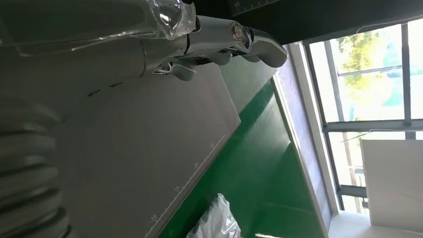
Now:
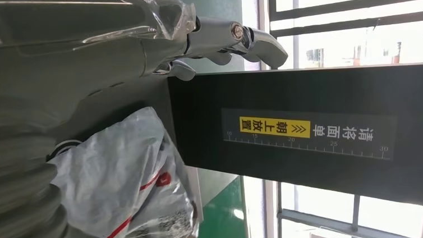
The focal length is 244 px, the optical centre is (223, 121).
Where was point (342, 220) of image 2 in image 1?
[393, 119]
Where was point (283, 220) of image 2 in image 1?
[330, 133]
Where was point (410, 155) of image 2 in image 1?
out of view
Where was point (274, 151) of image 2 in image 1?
[290, 4]
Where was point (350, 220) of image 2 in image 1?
[402, 117]
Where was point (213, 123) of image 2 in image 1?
[217, 0]
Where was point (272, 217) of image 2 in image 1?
[319, 132]
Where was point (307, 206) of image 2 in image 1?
[352, 114]
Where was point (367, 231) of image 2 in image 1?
[422, 122]
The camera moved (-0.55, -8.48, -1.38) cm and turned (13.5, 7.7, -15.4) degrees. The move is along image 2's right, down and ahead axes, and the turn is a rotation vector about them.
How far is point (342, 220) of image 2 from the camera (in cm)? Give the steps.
Match in image 1: (393, 119)
Lens distortion: small
With the camera's turn undone = (393, 119) rotated by (-13.5, -7.7, 15.4) degrees = (342, 215)
Shift in y = 215 - 220 = -5 px, too small to triangulate
Estimated depth ≈ 292.6 cm
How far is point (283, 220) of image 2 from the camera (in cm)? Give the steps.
Match in image 1: (330, 133)
Lens distortion: small
With the camera's turn undone = (330, 133) rotated by (-13.5, -7.7, 15.4) degrees = (283, 214)
Shift in y = 214 - 220 = -6 px, too small to triangulate
Estimated depth ≈ 320.5 cm
